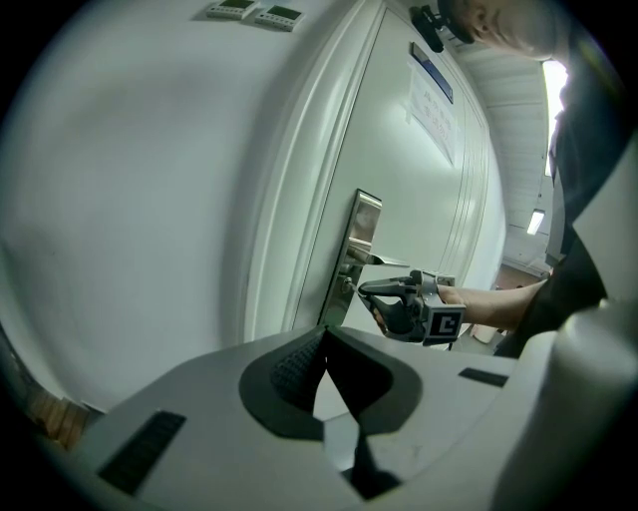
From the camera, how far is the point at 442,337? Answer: 17.3 cm
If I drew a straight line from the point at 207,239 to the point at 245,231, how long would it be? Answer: 6.2 cm
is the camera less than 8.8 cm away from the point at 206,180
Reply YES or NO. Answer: NO
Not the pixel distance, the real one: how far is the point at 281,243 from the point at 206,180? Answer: 15.3 cm
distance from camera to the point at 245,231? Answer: 22.0 cm
